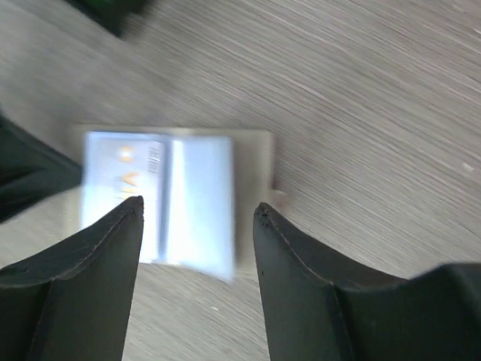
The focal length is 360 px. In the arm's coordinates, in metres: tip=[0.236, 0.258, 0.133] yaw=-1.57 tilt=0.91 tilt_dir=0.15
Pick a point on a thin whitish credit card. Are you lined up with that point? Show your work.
Thin whitish credit card: at (124, 165)
Where the gripper would land if lowered straight down: (223, 194)
Offset right in the picture ~ -0.075 m
Offset up in the picture ~ 0.019 m
Picture right, in the arm's axes = (cos(yaw), sin(yaw)) = (cos(-1.57), sin(-1.57)) = (0.001, -1.000)
Picture up, in the arm's axes = (-sin(yaw), cos(yaw)) = (1.000, 0.001)
Move = offset right * picture right + offset up * picture up = -0.075 * (0.001, -1.000) + 0.019 * (1.000, 0.001) = (0.019, 0.075) m
New position = tip + move = (0.236, 0.258) + (0.019, 0.075) = (0.255, 0.333) m
Length of the move = sqrt(0.019**2 + 0.075**2) = 0.077 m
Lined up (within 0.02 m)? 0.077 >= 0.02, so no
